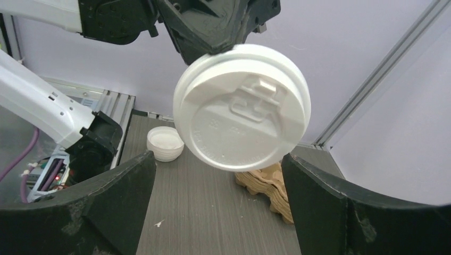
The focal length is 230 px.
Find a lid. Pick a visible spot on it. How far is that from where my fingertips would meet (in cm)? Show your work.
Where the fingertips would meet: at (218, 158), depth ≈ 14.9 cm
Lid: at (241, 113), depth ≈ 13.5 cm
Forward = object depth − fingertip depth = 13.5 − 14.9 = -1.4 cm
Right of the fingertips ≈ 1.4 cm
Down from the fingertips ≈ -2.8 cm
Straight-line distance = √(forward² + right² + down²) = √((-1.4)² + 1.4² + (-2.8)²) = 3.4 cm
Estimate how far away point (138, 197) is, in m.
0.12
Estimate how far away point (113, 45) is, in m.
0.60
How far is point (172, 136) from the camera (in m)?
0.58
